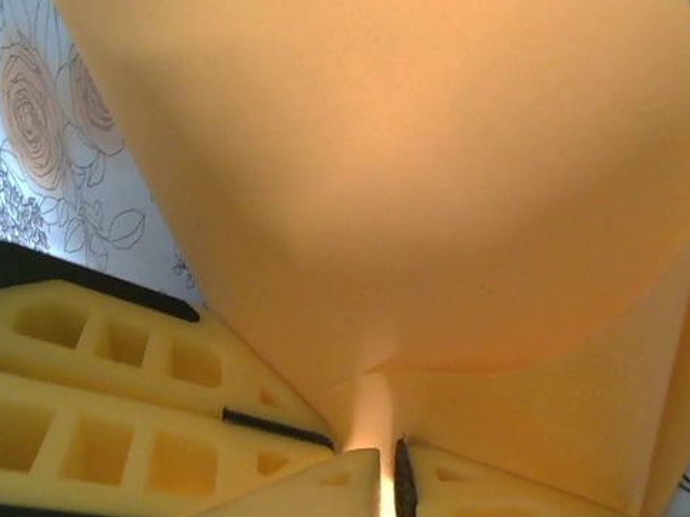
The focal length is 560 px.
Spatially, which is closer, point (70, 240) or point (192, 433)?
point (192, 433)

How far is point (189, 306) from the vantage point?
0.112 meters

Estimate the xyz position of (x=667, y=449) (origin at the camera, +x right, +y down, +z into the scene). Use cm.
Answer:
(3.8, 2.2, 6.2)

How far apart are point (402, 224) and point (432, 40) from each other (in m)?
0.025

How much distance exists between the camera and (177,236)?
0.399 feet

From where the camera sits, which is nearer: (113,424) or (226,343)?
(113,424)

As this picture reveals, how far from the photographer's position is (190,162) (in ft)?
0.362

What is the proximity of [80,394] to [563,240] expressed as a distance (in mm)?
71

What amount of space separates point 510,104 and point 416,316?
0.111ft

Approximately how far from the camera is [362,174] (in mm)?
82

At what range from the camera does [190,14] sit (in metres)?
0.098

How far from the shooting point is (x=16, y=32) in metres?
0.148

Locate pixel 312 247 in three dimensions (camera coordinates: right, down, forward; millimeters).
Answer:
(-5, -2, 93)

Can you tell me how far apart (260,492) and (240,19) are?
71 mm

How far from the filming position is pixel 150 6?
10.4cm

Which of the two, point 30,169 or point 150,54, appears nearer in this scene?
point 150,54

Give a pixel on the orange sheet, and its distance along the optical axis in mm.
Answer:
(399, 162), 77 mm

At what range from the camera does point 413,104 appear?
73mm
